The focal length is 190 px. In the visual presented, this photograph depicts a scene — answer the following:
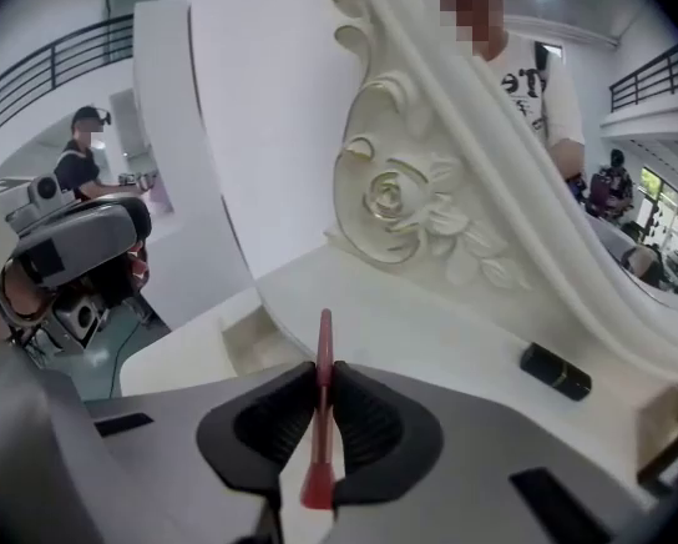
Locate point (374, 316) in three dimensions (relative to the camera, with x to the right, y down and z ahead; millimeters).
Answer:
(37, 45, 190)

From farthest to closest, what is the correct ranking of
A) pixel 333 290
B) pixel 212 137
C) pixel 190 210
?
pixel 190 210 > pixel 212 137 > pixel 333 290

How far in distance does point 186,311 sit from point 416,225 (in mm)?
1269

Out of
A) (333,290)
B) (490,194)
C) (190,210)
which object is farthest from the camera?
(190,210)

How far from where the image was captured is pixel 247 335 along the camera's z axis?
0.23 meters

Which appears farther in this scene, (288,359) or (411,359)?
(288,359)

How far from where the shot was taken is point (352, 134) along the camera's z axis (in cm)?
17.2

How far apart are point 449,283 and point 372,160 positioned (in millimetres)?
150

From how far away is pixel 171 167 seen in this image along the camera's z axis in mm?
626

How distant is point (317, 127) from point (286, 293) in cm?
26.4

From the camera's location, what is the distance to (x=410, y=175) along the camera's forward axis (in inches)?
5.92

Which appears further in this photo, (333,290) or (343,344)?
(333,290)

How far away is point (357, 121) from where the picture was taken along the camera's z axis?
0.16m

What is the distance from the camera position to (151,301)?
748 millimetres

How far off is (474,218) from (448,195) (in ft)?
0.10

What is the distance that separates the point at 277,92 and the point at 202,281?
1.02 metres

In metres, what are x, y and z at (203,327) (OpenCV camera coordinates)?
(-0.248, 0.105, 0.292)

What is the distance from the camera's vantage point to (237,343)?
222 millimetres

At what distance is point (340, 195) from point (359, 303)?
13.2cm

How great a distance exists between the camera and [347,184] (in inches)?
8.19

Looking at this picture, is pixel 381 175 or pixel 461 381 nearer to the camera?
pixel 461 381

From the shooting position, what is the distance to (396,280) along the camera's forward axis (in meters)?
0.23

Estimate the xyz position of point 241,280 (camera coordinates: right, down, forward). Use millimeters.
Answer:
(-615, 54, 1093)
